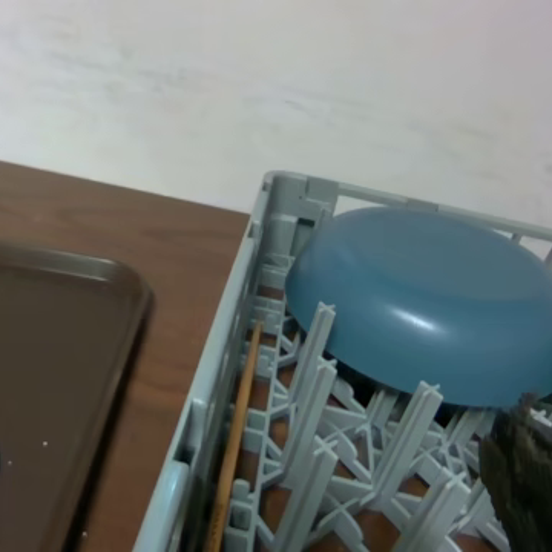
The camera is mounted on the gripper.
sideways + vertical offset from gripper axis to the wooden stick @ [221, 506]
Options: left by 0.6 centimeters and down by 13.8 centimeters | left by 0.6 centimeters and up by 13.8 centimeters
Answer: left by 0.6 centimeters and down by 13.8 centimeters
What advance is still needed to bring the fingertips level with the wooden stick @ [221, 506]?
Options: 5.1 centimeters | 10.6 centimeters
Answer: 10.6 centimeters
